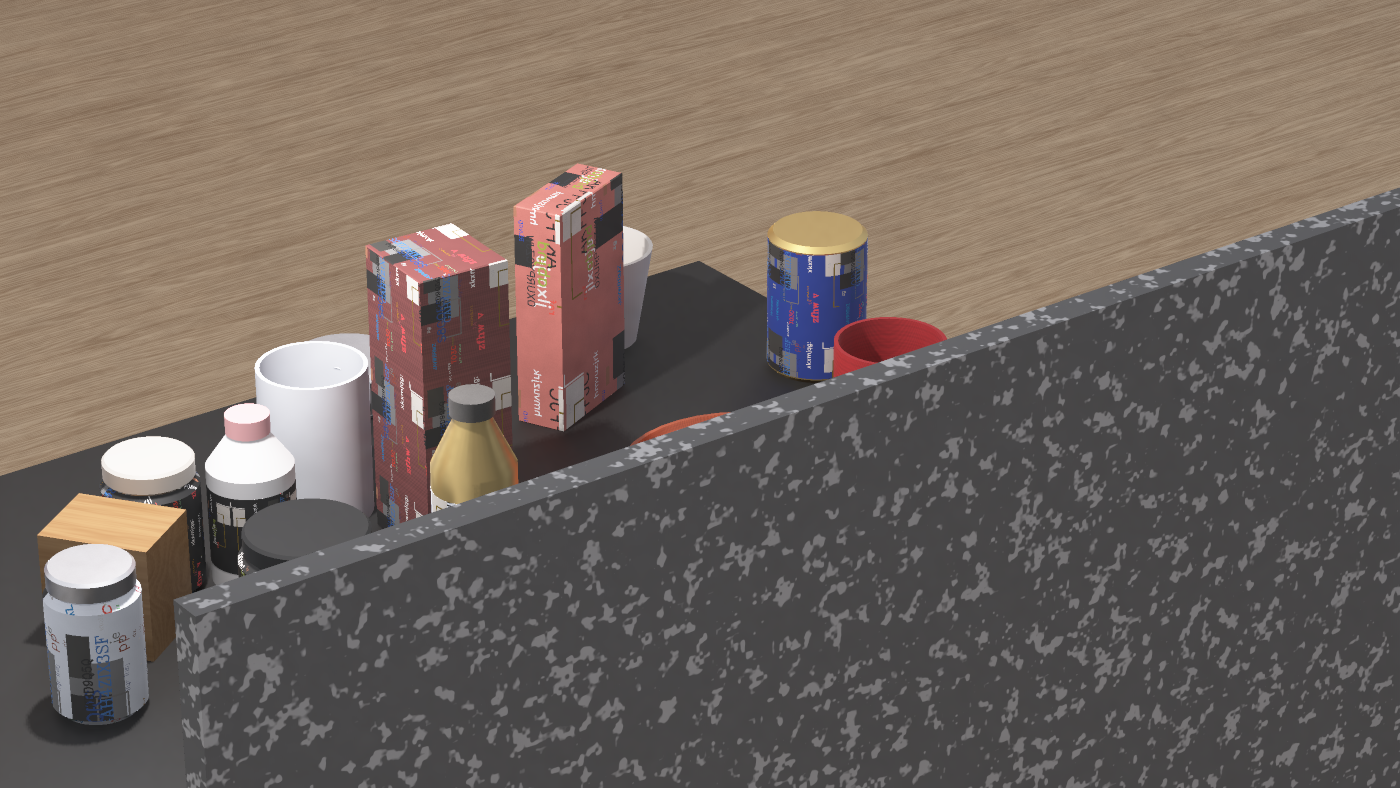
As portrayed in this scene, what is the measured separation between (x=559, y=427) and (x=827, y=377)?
210 mm

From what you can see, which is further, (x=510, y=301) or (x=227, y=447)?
(x=510, y=301)

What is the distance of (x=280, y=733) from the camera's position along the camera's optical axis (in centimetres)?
181.6

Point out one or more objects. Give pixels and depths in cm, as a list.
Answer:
- mug (321, 418): 260.5 cm
- can (813, 290): 281.7 cm

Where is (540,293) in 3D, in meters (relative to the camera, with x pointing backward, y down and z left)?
(-2.742, -0.072, 0.114)

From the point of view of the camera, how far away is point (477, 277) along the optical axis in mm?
2532

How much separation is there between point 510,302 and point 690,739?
263.9cm

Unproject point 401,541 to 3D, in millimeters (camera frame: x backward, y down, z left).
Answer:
(-1825, 70, 141)

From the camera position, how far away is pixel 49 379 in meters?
4.412

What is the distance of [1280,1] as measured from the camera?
18.109 feet

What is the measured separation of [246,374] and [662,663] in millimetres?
2525

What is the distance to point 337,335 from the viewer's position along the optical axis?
2848 mm

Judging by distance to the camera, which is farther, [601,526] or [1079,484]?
[1079,484]

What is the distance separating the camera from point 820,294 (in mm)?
2818

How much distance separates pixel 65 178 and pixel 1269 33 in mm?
1693

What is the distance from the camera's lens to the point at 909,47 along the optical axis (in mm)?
5358

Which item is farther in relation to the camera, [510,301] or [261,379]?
[510,301]

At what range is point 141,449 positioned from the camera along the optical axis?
2.545 m
